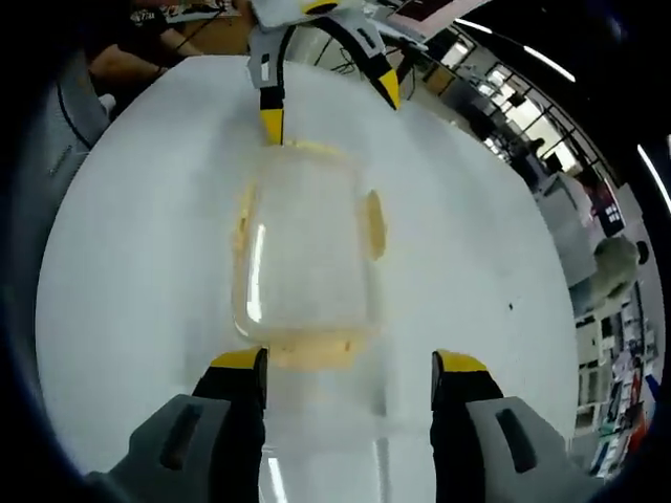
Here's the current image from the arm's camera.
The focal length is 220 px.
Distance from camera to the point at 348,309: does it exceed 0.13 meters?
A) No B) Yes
B) Yes
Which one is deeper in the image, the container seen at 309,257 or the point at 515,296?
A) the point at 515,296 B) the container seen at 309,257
A) the point at 515,296
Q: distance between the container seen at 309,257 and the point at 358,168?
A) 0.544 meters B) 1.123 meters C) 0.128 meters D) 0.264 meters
C) 0.128 meters
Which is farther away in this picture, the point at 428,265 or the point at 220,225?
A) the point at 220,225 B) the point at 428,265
B) the point at 428,265
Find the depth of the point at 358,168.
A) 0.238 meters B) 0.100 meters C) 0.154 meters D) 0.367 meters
A) 0.238 meters
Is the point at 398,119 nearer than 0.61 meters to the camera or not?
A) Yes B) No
A) Yes
